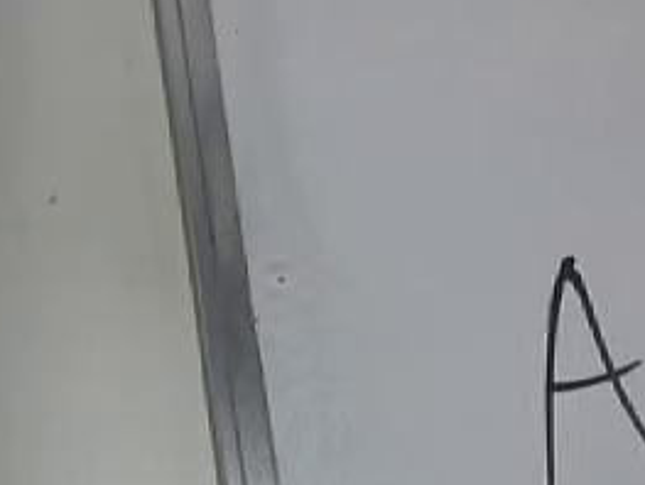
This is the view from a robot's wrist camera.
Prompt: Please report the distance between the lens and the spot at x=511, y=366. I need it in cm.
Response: 41.8

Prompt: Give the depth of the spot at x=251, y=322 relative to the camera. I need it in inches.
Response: 16.1

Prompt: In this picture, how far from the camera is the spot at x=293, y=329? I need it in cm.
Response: 41.1

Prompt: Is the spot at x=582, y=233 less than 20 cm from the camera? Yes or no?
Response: no

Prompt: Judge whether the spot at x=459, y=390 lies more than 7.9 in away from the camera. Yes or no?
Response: yes

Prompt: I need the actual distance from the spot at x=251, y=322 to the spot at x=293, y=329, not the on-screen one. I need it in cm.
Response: 1.4

